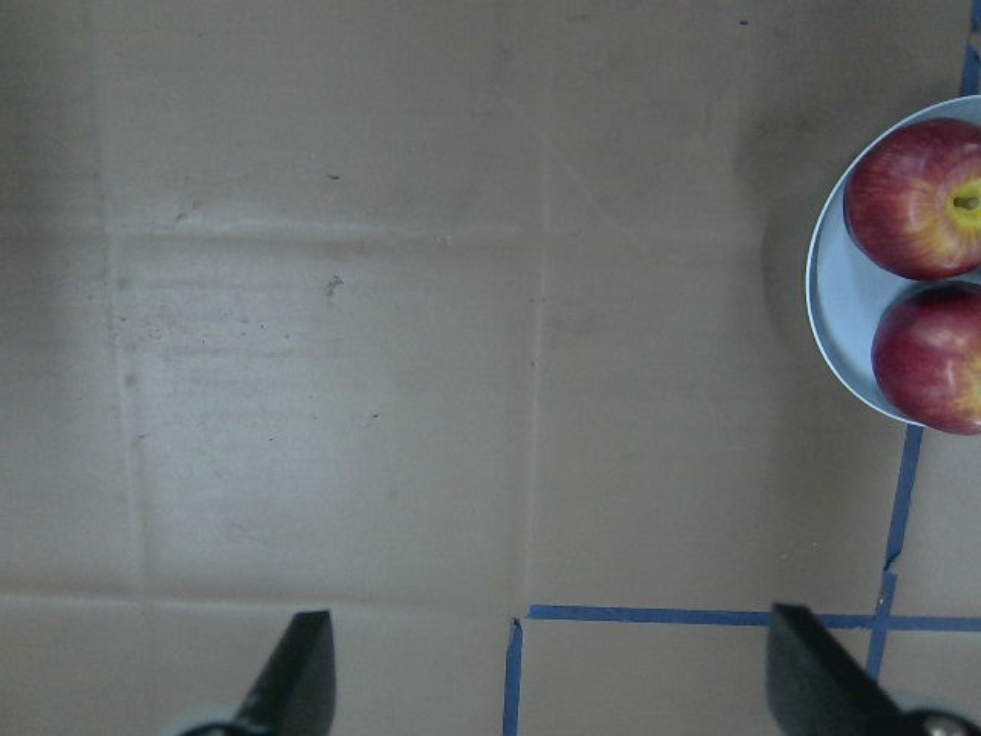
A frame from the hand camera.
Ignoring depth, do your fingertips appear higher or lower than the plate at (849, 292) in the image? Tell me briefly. In the image, the fingertips appear lower than the plate at (849, 292).
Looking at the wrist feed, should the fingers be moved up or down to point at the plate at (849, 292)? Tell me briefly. Up, in the camera frame.
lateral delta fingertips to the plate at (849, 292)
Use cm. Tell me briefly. 19.2 cm to the right or so.
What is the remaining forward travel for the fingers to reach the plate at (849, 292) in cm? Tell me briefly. 25.9 cm more.
